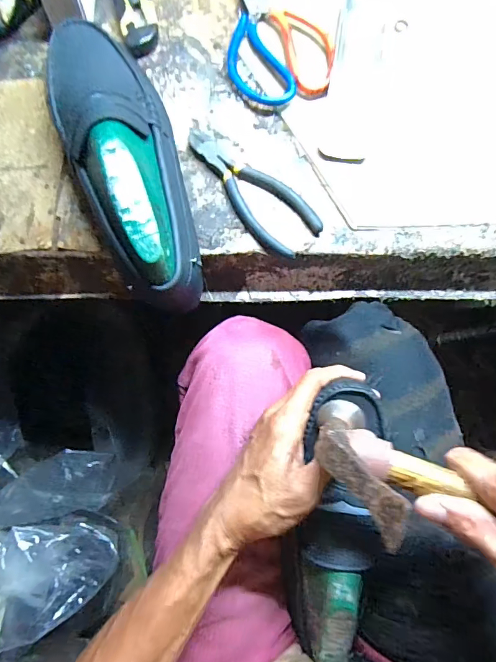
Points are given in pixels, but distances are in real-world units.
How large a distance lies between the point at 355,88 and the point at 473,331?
0.726m

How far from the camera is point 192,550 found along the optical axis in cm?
32.1

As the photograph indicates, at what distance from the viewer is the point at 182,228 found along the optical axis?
0.339m

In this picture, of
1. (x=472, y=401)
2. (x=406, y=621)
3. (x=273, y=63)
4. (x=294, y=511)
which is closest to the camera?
(x=294, y=511)

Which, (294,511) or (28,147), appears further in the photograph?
(28,147)

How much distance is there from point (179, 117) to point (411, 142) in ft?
0.758

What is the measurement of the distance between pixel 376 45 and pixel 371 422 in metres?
0.366

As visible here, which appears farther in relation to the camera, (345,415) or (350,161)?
(350,161)

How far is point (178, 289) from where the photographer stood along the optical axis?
332 mm

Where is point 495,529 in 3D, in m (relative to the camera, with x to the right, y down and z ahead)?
(0.148, 0.119, 0.245)

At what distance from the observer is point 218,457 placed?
1.222ft

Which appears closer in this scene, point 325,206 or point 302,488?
point 302,488

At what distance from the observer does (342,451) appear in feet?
0.847

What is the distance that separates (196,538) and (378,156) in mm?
384

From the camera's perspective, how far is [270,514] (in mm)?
308

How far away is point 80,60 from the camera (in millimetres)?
357

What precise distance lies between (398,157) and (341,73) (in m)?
0.098

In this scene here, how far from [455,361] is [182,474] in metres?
0.776

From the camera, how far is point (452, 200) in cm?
39.3

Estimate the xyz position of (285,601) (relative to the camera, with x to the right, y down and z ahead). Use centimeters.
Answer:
(3.7, 26.5, 40.0)

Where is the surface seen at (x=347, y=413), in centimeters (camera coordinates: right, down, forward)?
(8.0, 6.6, 32.9)

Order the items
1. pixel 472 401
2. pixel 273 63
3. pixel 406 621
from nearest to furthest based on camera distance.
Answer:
pixel 406 621, pixel 273 63, pixel 472 401

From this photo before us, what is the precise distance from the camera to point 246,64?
0.411 metres
